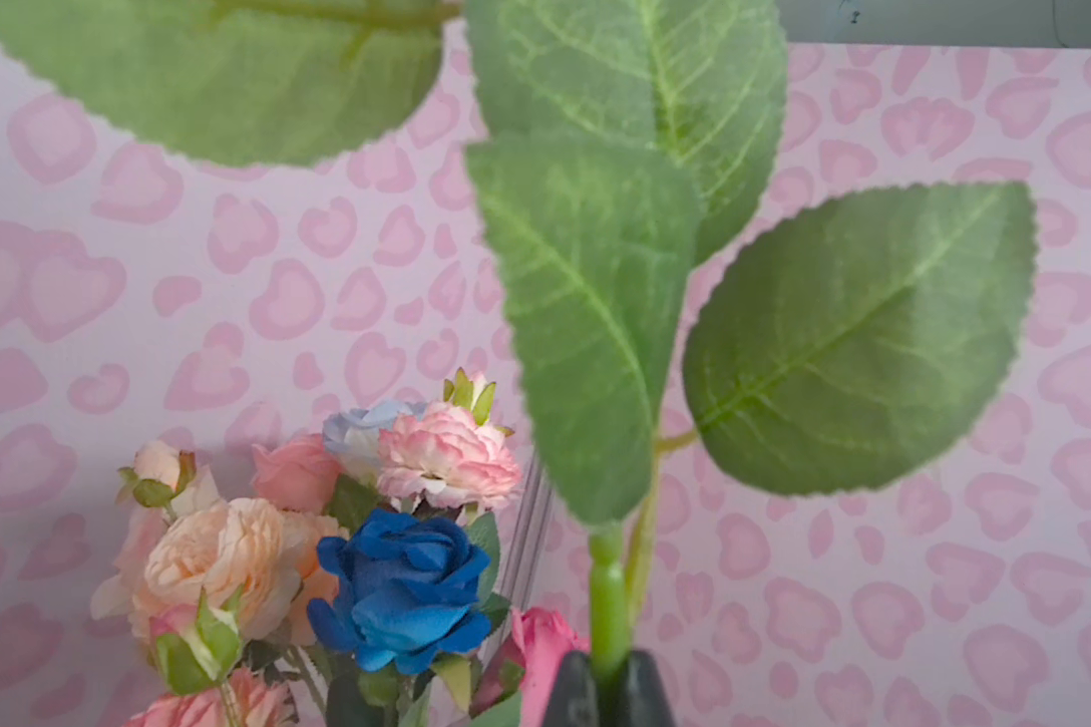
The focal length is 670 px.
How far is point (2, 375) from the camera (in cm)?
48.0
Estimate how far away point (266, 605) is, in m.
0.32
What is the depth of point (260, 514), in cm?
34.7
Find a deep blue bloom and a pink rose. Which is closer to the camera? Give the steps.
Deep blue bloom: at (403, 612), depth: about 26.0 cm
Pink rose: at (443, 457), depth: about 31.9 cm
Compare the depths: 26.0 < 31.9
Answer: deep blue bloom
